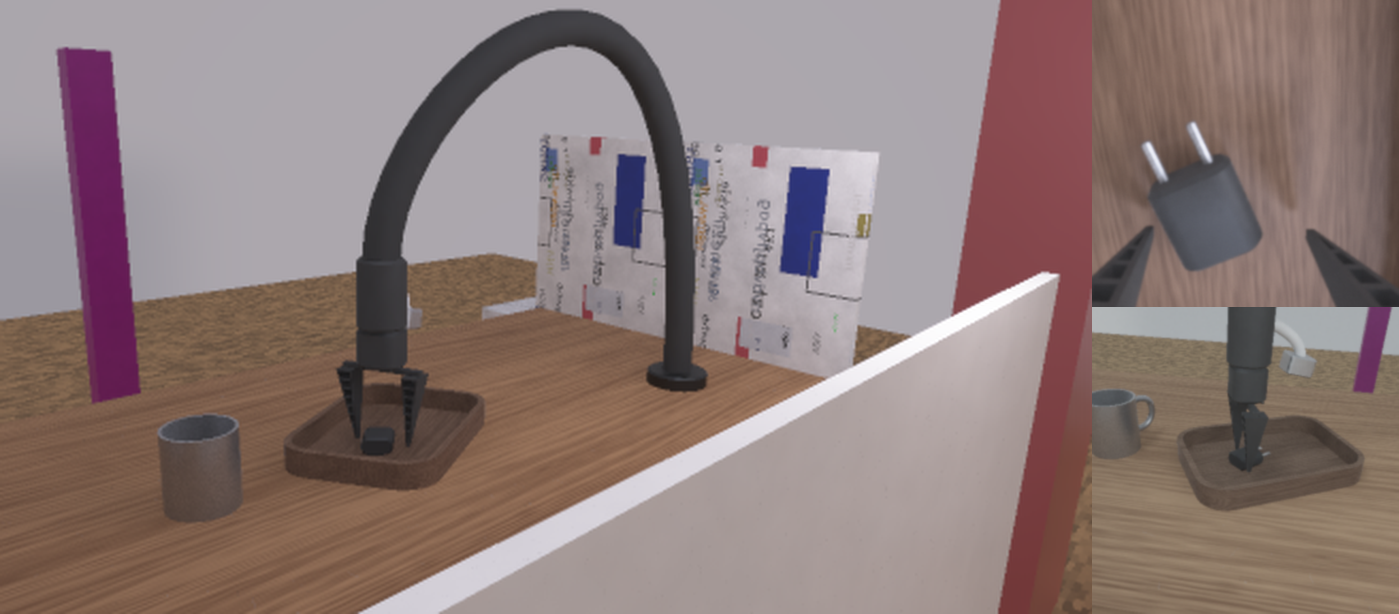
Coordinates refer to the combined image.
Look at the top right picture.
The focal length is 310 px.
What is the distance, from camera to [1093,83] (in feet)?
0.382

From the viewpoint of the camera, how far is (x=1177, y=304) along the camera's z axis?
0.496 feet

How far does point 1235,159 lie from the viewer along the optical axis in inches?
5.25

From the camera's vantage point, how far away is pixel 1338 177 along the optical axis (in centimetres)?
14.2

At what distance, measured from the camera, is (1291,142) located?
5.28 inches

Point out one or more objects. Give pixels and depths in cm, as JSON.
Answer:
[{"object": "tray", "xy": [1227, 33], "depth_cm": 11.8}, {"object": "charger", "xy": [1202, 207], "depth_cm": 11.5}]

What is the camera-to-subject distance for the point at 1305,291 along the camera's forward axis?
15.7 cm

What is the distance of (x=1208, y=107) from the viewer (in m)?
0.125
